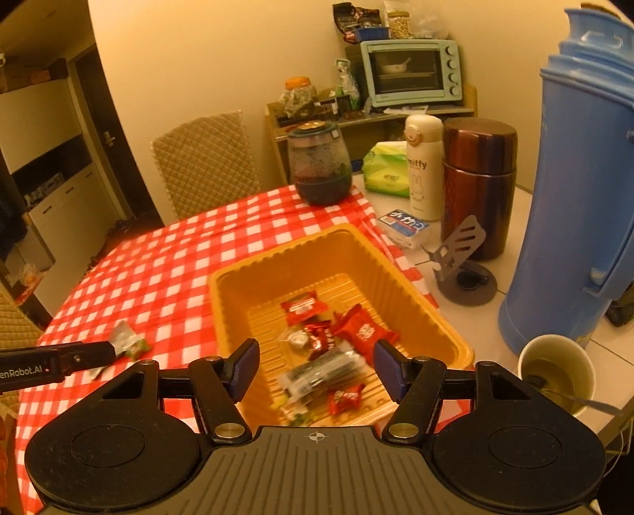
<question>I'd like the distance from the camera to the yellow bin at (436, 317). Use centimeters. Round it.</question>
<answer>Estimated at 26 centimeters.</answer>
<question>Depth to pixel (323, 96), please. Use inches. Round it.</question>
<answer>It's 46 inches away.</answer>
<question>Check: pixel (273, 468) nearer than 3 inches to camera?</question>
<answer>Yes.</answer>
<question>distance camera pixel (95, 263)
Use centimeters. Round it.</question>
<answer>That's 215 centimeters.</answer>
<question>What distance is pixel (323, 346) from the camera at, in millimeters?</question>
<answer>325 millimeters from the camera.</answer>
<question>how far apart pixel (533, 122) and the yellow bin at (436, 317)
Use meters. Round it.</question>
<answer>My estimate is 0.98 meters.</answer>
